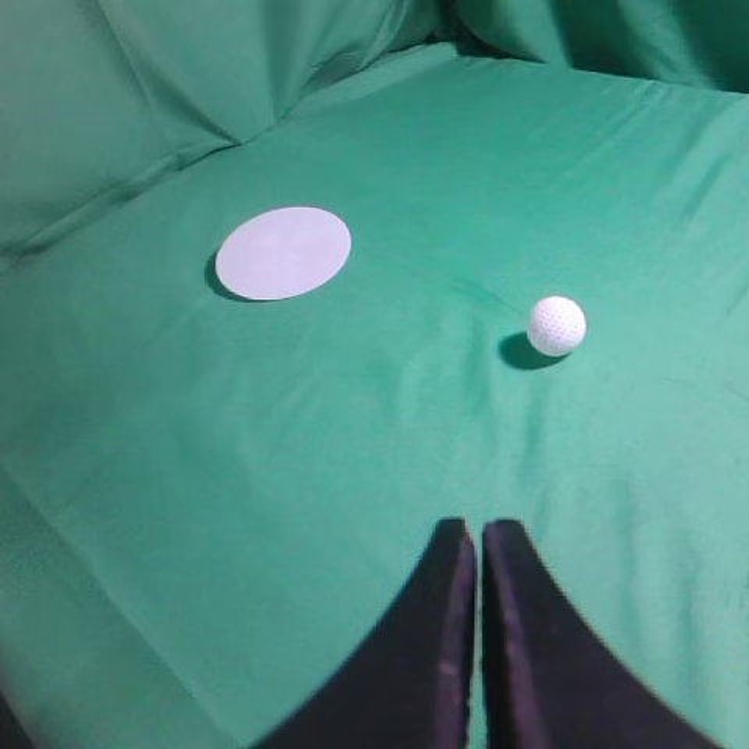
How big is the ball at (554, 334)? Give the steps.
True size ≈ 4.3 cm
Opposite edges: (549, 357), (565, 296)
Apparent size = √((565 - 549)² + (357 - 296)²) = 63 px
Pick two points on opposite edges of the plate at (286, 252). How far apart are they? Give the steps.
True size ≈ 12.1 cm
Opposite edges: (216, 269), (349, 236)
Apparent size = √((349 - 216)² + (269 - 236)²) = 137 px
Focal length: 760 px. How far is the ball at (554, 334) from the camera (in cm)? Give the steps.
Distance = focal length · true size / apparent size = 760 · 4.3 / 63 = 51.9 cm
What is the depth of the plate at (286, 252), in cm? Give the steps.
Distance = focal length · true size / apparent size = 760 · 12.1 / 137 = 67.1 cm
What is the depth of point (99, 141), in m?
0.782
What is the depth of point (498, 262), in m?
0.633
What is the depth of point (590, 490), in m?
0.448
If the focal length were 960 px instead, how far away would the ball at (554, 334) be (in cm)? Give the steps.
Distance = focal length · true size / apparent size = 960 · 4.3 / 63 = 65.5 cm
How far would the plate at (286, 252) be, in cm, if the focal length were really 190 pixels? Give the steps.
Distance = focal length · true size / apparent size = 190 · 12.1 / 137 = 16.8 cm
